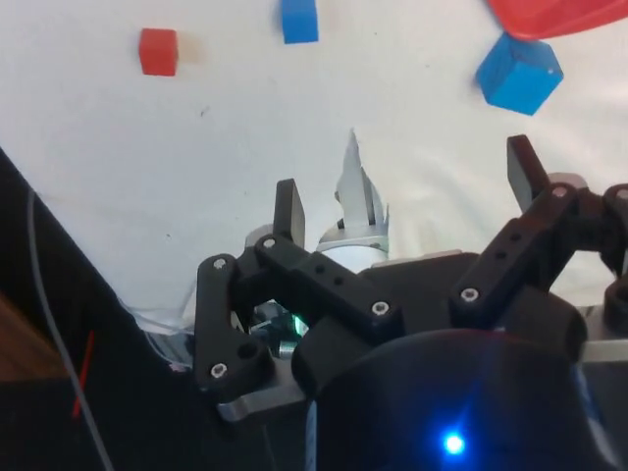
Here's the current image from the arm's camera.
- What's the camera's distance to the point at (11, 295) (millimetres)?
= 1016
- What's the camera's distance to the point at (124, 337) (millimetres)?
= 1161
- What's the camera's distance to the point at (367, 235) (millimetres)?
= 766
